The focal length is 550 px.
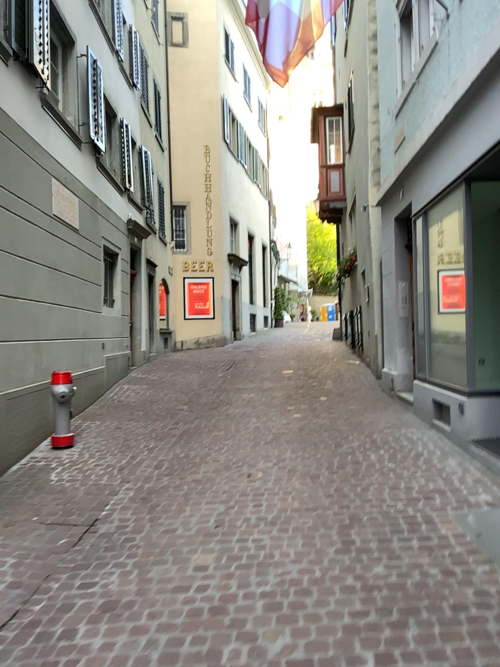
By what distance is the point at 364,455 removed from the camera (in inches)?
185

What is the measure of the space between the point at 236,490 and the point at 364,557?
4.58ft

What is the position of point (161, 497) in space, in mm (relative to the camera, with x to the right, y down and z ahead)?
(-641, 1257, 4031)

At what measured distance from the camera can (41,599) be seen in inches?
109

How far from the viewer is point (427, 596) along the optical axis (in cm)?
246

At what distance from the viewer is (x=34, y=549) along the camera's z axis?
331cm

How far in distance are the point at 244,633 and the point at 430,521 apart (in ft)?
4.81

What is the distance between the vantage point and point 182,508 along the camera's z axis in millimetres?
3803

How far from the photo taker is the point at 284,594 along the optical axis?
8.52 ft

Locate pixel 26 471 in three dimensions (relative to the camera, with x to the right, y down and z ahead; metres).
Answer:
(-1.91, 1.25, 4.72)

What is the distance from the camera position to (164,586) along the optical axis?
2.78 meters

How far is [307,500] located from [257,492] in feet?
1.34

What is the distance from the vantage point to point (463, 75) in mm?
4129

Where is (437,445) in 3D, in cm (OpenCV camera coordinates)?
(169, 107, 493)

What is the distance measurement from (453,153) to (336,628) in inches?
160

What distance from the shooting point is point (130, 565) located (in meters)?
3.03
